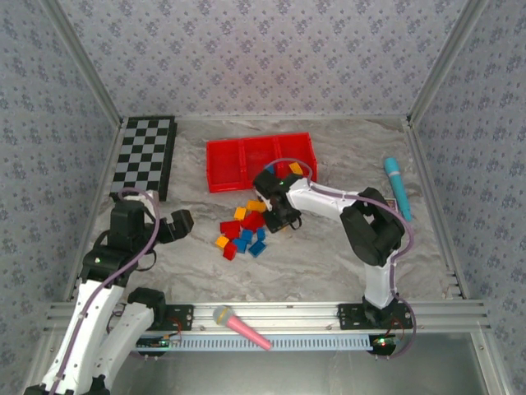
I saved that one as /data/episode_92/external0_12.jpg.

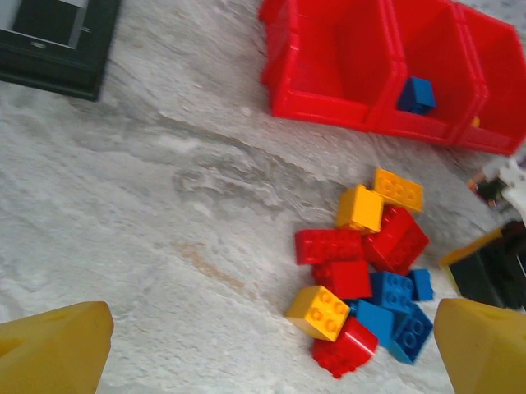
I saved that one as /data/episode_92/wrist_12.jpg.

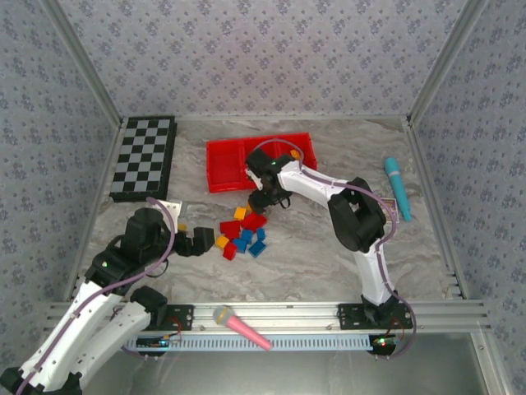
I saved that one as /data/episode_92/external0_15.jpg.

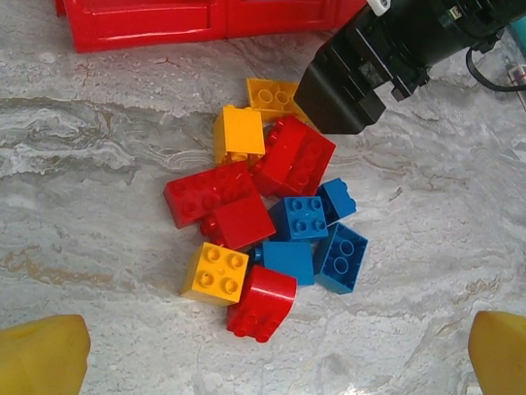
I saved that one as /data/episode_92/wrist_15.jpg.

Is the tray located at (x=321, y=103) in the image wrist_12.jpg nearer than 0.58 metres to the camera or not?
yes
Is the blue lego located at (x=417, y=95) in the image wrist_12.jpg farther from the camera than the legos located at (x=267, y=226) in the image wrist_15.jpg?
yes
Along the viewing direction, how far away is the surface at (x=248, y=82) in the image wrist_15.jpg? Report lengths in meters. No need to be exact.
0.32
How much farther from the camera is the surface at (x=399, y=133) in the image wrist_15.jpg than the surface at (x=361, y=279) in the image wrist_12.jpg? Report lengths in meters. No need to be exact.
0.12
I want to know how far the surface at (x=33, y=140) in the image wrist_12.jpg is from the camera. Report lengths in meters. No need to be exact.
0.25
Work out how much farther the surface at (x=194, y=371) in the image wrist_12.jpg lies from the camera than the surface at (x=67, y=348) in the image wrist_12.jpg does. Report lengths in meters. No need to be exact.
0.17
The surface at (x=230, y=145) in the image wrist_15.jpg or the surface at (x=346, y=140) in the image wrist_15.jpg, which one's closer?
surface at (x=230, y=145) in the image wrist_15.jpg
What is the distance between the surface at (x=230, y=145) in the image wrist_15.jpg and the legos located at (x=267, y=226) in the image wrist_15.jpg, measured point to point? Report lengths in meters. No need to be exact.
0.07
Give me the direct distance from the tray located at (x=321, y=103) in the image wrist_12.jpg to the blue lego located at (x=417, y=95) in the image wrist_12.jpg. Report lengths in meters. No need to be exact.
0.15
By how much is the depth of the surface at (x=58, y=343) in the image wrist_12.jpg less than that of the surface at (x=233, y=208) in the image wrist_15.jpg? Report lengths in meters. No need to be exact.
0.20
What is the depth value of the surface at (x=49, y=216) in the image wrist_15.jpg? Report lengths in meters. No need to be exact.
0.25
